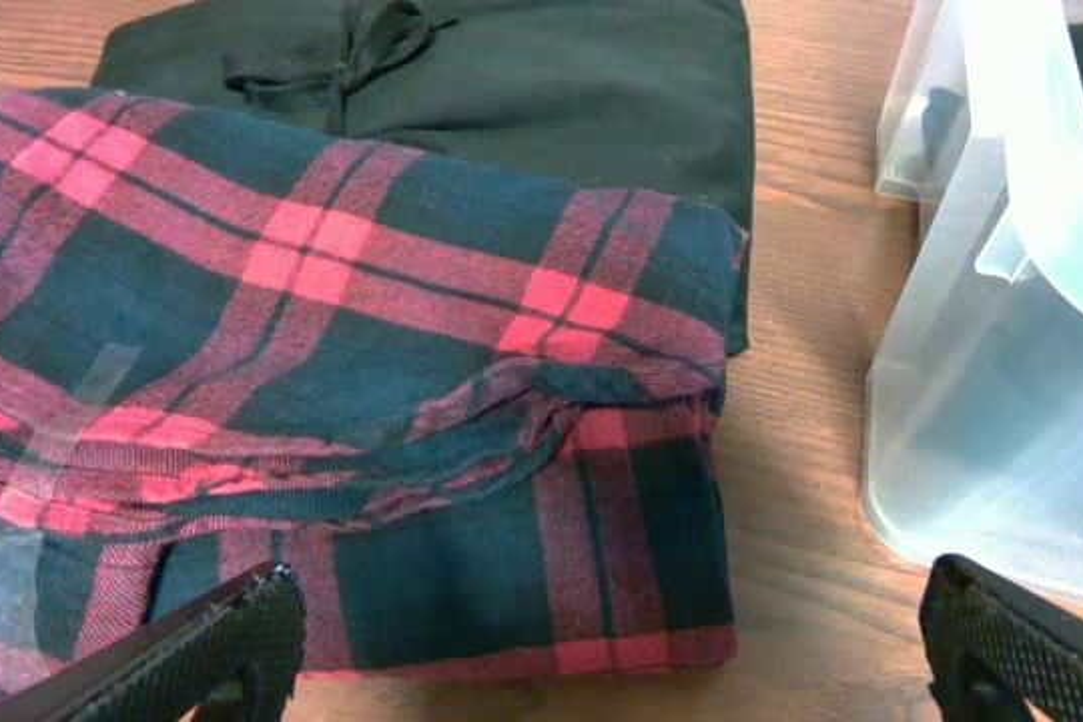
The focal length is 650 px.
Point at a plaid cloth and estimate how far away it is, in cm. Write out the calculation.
Position in the image: (406, 410)
Edge pixels: (349, 141), (349, 672)
Size in the image = 672 - 141 = 531 px
Actual size ≈ 15.4 cm
Depth = focal length · actual size / size in the image = 650 · 15.4 / 531 = 18.9 cm
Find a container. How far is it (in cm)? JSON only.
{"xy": [1051, 452], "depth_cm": 12.6}
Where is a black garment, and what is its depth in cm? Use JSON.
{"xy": [584, 91], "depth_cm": 24.5}
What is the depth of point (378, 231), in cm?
19.4
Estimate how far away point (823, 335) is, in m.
0.25
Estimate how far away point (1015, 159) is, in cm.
9.9
